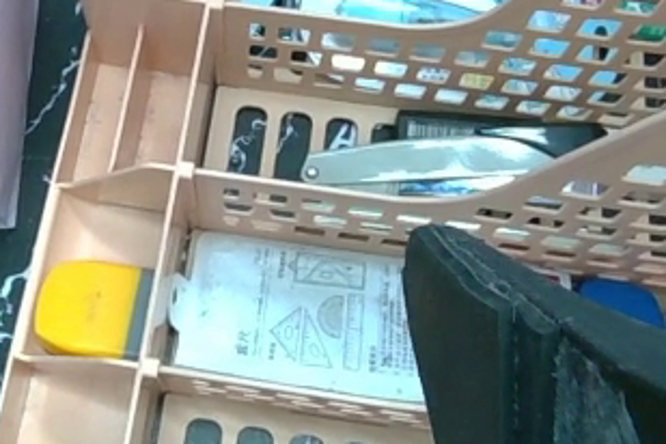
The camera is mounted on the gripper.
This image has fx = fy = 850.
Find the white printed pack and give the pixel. (300, 320)
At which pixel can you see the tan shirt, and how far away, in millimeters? I don't see the tan shirt anywhere in the frame.
